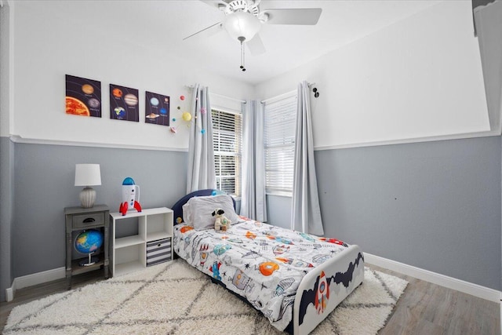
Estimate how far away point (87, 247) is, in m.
2.152
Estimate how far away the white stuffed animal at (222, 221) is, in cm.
266.4
